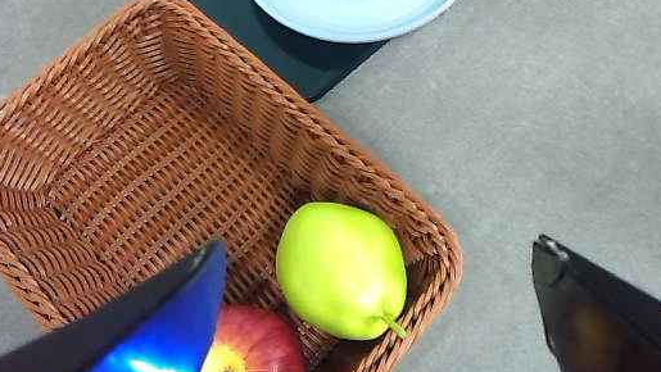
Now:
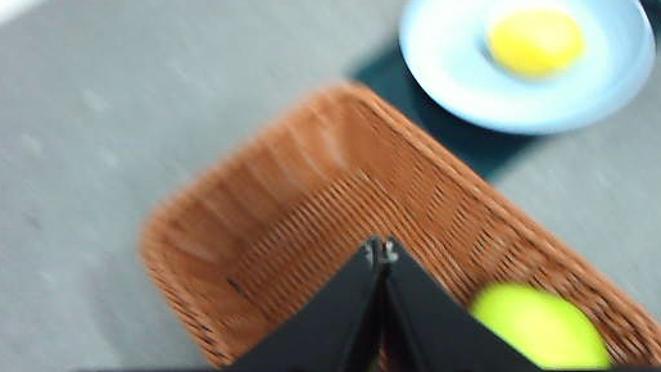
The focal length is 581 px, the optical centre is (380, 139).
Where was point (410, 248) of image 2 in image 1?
[237, 162]
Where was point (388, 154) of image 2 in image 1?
[207, 67]
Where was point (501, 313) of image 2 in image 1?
[304, 233]
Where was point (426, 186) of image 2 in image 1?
[247, 100]
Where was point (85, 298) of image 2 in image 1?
out of view
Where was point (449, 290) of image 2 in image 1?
[275, 201]
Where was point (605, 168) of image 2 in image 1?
[434, 71]
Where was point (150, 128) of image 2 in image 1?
out of view
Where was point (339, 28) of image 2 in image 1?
out of view
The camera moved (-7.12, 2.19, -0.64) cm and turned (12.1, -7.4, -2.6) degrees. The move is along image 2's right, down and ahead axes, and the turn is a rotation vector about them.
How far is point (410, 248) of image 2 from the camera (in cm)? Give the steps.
In image 1: (237, 162)
Lens distortion: small
Corrected for the turn = (237, 162) rotated by (-12.1, 7.4, 2.6) degrees = (308, 281)
Parallax in x = 308 - 410 = -102 px
Pixels from centre = 308 - 380 = -72 px
Depth = (focal length · move right - pixels from centre · move ahead) / parallax = (581 · (-7.12) - (-72) · (-0.64)) / (-102) = (-4136.72 - 46.08) / (-102) = -4182.8 / (-102) = 41.0 cm
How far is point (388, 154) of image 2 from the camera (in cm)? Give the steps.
In image 1: (207, 67)
Lens distortion: small
Corrected for the turn = (207, 67) rotated by (-12.1, 7.4, 2.6) degrees = (287, 185)
Parallax in x = 287 - 388 = -101 px
Pixels from centre = 287 - 380 = -93 px
Depth = (focal length · move right - pixels from centre · move ahead) / parallax = (581 · (-7.12) - (-93) · (-0.64)) / (-101) = (-4136.72 - 59.52) / (-101) = -4196.24 / (-101) = 41.5 cm
